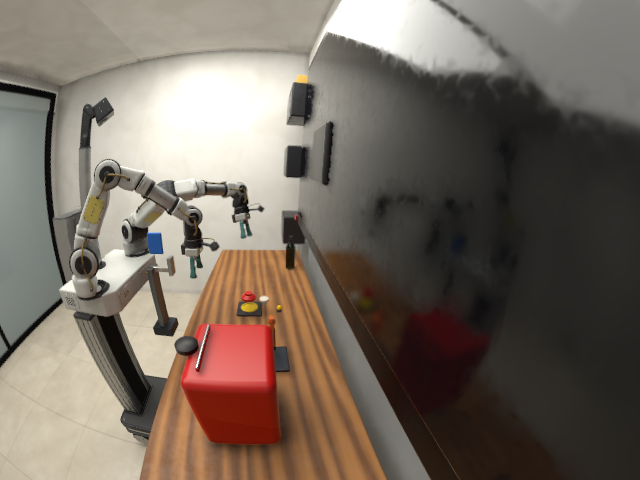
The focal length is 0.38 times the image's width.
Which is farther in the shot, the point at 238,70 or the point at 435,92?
the point at 238,70

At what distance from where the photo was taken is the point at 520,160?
0.15 meters

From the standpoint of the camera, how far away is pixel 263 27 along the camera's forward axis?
1450 mm

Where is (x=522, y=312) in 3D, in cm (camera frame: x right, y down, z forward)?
(17.4, 6.2, 15.0)

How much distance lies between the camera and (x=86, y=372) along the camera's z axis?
1.06 metres

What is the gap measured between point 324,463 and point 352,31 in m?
1.20

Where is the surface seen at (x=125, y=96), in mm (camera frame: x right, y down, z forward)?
(-2111, -1558, 1689)

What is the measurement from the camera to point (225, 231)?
94.54 inches

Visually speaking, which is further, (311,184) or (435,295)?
(311,184)

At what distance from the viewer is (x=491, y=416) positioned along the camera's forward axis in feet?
0.50

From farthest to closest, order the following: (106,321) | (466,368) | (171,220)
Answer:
(171,220) > (106,321) > (466,368)

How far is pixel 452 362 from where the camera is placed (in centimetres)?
23.0

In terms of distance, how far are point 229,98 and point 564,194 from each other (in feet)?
8.43

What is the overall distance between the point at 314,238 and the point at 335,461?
852 mm

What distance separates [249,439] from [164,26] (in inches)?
102.60

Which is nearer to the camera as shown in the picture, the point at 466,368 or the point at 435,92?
the point at 466,368

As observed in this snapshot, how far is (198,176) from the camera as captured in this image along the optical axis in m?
2.17

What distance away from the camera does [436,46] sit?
9.03 inches

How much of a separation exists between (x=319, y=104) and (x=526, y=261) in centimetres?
106.5

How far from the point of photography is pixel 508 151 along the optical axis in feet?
0.54

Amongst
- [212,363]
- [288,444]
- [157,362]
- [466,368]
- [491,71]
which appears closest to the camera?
[491,71]

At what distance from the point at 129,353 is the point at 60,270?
92.88 inches

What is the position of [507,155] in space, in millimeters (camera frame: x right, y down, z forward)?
(172, -78, 166)
